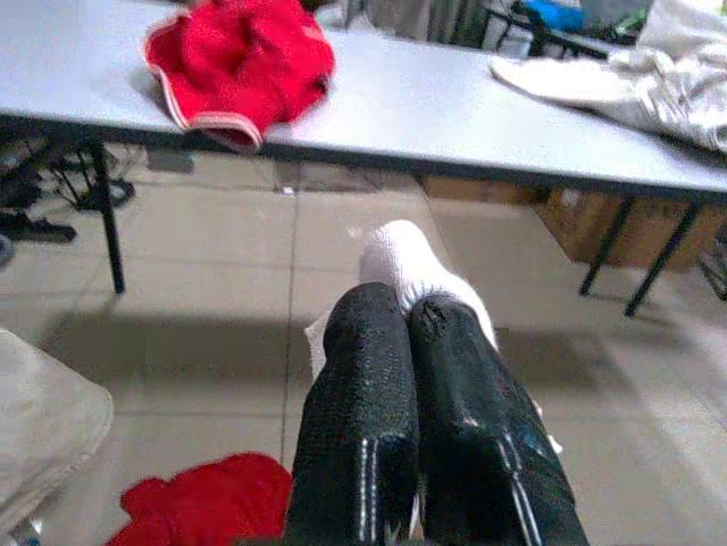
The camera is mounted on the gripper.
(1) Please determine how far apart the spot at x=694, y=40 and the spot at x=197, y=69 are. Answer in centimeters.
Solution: About 66 centimeters.
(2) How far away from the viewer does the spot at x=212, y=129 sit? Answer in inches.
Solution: About 15 inches.
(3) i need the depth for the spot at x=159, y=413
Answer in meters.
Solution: About 0.97 meters.
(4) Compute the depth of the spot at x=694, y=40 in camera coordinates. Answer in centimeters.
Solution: About 64 centimeters.
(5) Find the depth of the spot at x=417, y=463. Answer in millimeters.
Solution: About 61 millimeters.
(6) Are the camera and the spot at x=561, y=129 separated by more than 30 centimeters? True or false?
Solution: True.
